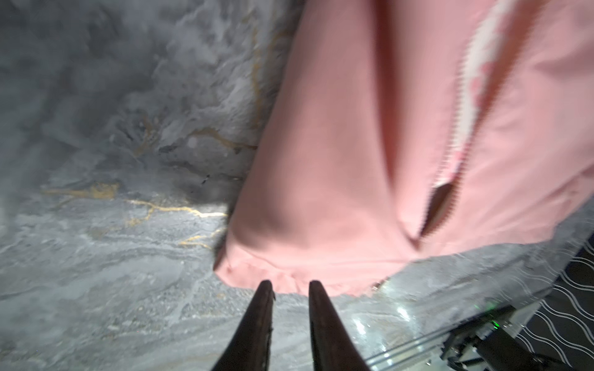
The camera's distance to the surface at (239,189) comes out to 0.113 m.
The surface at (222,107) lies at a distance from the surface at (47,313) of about 0.131 m.
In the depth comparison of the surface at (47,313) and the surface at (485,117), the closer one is the surface at (47,313).
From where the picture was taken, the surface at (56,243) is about 0.093 m away.
